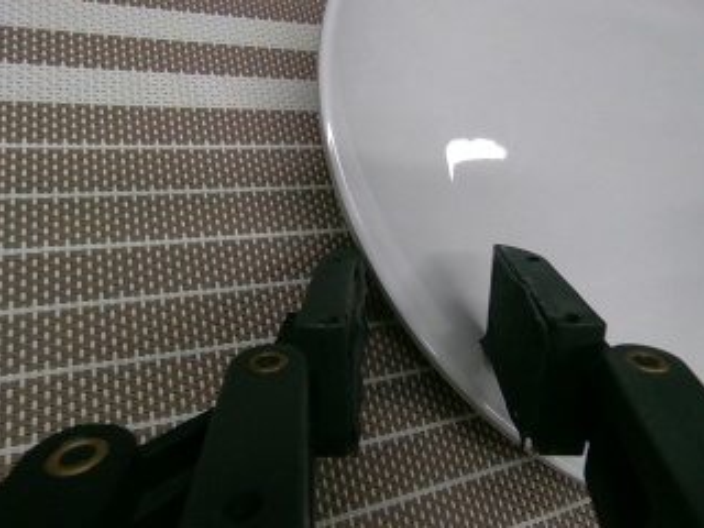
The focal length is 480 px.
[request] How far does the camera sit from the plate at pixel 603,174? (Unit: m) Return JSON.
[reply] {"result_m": 0.146}
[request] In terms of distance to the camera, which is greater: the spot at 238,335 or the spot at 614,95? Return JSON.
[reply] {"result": "spot at 614,95"}
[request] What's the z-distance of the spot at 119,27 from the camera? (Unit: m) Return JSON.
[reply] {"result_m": 0.130}
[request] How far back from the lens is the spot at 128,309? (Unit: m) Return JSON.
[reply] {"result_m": 0.103}
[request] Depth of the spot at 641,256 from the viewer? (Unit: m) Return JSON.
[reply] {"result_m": 0.135}
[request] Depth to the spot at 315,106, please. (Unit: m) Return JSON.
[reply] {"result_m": 0.137}
